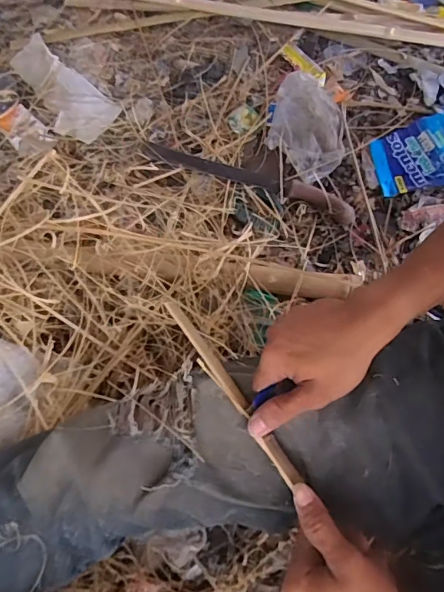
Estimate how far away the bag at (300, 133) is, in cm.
89.2
